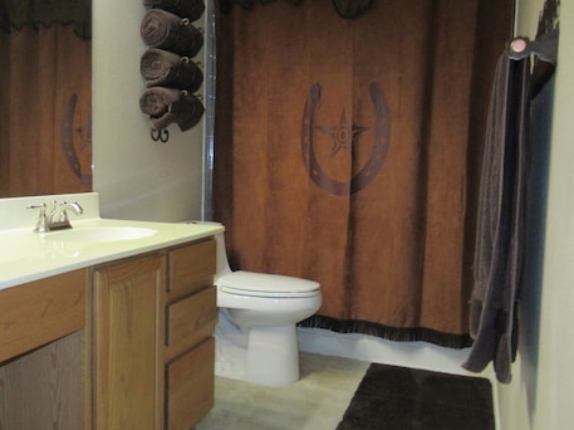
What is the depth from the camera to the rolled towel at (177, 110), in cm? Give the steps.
Edge pixels: (150, 117), (202, 117)
Actual size across the line of sight: about 23.4 cm
Apparent size = 202 - 150 = 52 px
Focal length: about 570 px
Depth = focal length * actual size / apparent size = 570 * 23.4 / 52 = 256.5 cm
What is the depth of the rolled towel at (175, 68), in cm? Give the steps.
Edge pixels: (140, 67), (202, 74)
Actual size across the line of sight: about 27.1 cm
Apparent size = sqrt((202 - 140)^2 + (74 - 67)^2) = 62 px
Depth = focal length * actual size / apparent size = 570 * 27.1 / 62 = 249.1 cm
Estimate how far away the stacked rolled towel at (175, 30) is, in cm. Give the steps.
Edge pixels: (140, 24), (203, 41)
Actual size across the line of sight: about 27.5 cm
Apparent size = sqrt((203 - 140)^2 + (41 - 24)^2) = 65 px
Depth = focal length * actual size / apparent size = 570 * 27.5 / 65 = 241.2 cm
